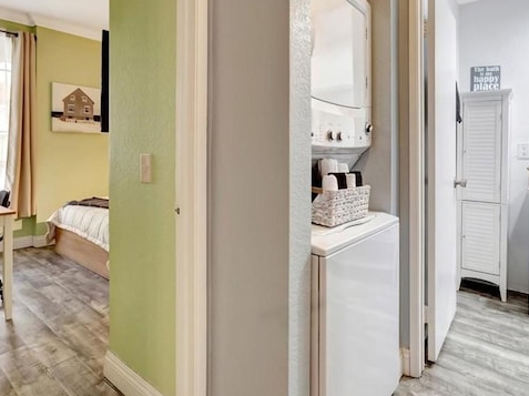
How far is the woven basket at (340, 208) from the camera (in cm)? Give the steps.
Endpoints: (311, 211), (369, 203)
Real span ≈ 22.9 cm
Span in the image = √((369 - 311)² + (211 - 203)²) = 59 px
Focal length ≈ 360 px
Distance from the camera = focal length × real span / span in the image = 360 × 22.9 / 59 = 139.7 cm
